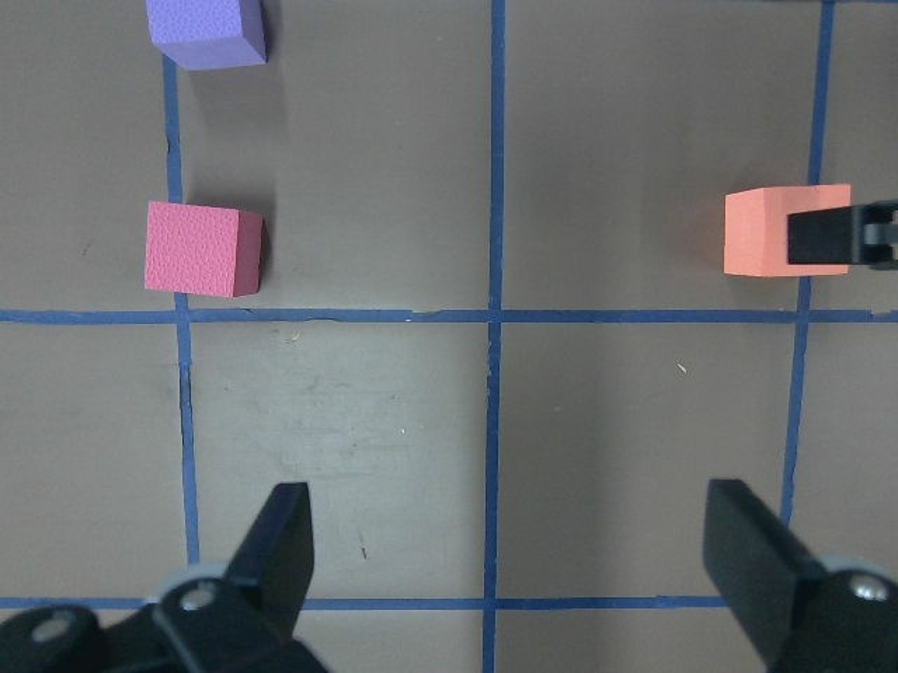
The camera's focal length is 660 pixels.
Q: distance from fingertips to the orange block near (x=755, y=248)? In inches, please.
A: 14.5in.
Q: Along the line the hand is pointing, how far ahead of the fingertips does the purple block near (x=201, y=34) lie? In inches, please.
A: 11.6in.
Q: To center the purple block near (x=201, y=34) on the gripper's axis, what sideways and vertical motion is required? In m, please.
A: Left: 0.183m, then up: 0.173m.
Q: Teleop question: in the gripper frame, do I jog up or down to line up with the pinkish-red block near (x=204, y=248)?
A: Up.
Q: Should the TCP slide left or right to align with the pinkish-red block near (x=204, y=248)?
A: Left.
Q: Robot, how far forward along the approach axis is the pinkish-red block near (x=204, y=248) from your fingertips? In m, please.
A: 0.289m.
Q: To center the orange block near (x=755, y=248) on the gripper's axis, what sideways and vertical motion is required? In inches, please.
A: Right: 7.4in, then up: 1.4in.
